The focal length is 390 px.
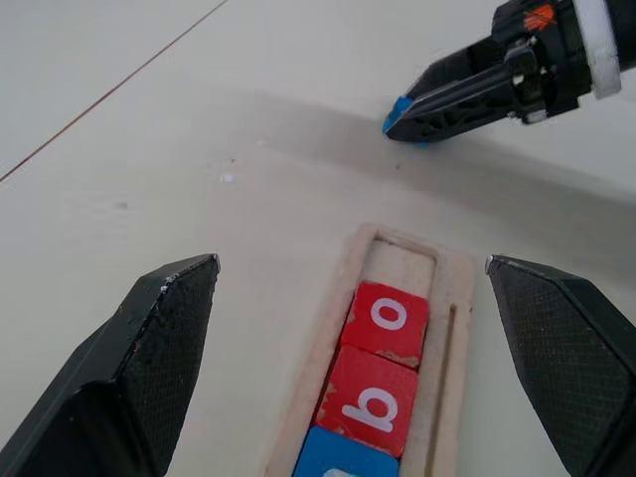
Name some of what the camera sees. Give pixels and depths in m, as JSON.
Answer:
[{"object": "blue block", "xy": [343, 462], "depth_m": 0.125}]

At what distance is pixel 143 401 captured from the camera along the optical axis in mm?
61

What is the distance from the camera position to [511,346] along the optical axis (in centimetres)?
9.3

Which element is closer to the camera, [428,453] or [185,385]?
[185,385]

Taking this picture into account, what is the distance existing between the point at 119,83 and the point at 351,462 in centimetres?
24.4

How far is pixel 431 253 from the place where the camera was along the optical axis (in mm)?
189

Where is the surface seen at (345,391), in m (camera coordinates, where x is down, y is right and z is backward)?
(0.054, 0.010, -0.140)

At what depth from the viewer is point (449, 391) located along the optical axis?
5.82 inches

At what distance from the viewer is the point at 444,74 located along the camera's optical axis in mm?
217

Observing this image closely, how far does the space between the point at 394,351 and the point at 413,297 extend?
27mm

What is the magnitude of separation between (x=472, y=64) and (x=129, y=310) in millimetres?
213

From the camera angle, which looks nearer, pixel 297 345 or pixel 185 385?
pixel 185 385

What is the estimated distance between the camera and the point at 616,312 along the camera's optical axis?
66 millimetres

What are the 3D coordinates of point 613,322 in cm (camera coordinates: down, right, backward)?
(1.3, 4.8, -6.3)

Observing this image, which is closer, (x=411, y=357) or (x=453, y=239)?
(x=411, y=357)

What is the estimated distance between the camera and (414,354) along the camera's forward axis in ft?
0.50

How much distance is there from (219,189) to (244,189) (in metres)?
0.01

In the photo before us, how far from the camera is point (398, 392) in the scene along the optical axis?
14.2 cm
